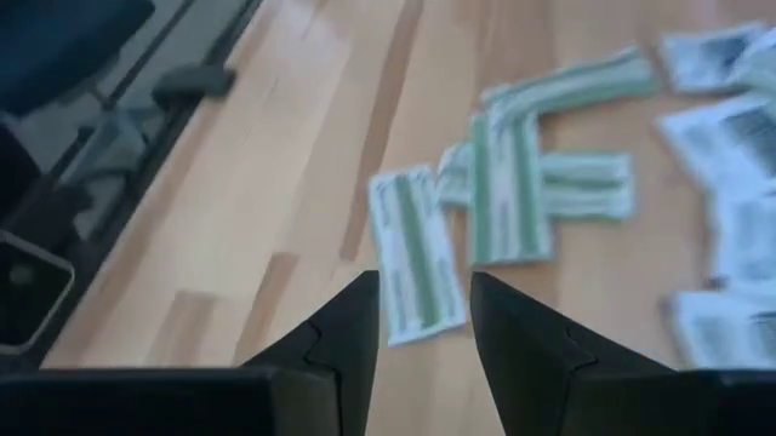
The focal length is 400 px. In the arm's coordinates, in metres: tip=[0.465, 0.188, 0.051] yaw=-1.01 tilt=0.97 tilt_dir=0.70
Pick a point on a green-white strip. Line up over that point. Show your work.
Green-white strip: at (421, 291)
Where the gripper would land: (443, 346)
Offset right in the image ≈ -0.008 m
Offset up in the image ≈ 0.024 m
Image right, in the arm's axes = (cos(yaw), sin(yaw)) = (cos(-1.01), sin(-1.01)) = (0.532, -0.847)
Image up, in the arm's axes = (-sin(yaw), cos(yaw)) = (0.847, 0.532)
Move = offset right × image right + offset up × image up = -0.008 × (0.532, -0.847) + 0.024 × (0.847, 0.532) = (0.016, 0.020) m
New position = tip + move = (0.465, 0.188) + (0.016, 0.020) = (0.481, 0.208) m
Length of the move = √(0.016² + 0.020²) = 0.026 m
Lined up before the move (within 0.02 m)? 0.026 ≥ 0.02, so no
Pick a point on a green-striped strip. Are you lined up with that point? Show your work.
Green-striped strip: at (408, 210)
Where the gripper would land: (443, 346)
Offset right in the image ≈ -0.012 m
Offset up in the image ≈ 0.067 m
Image right, in the arm's axes = (cos(yaw), sin(yaw)) = (cos(-1.01), sin(-1.01)) = (0.532, -0.847)
Image up, in the arm's axes = (-sin(yaw), cos(yaw)) = (0.847, 0.532)
Move = offset right × image right + offset up × image up = -0.012 × (0.532, -0.847) + 0.067 × (0.847, 0.532) = (0.050, 0.046) m
New position = tip + move = (0.465, 0.188) + (0.050, 0.046) = (0.515, 0.234) m
Length of the move = √(0.050² + 0.046²) = 0.068 m
Lined up (within 0.02 m)? 0.068 ≥ 0.02, so no
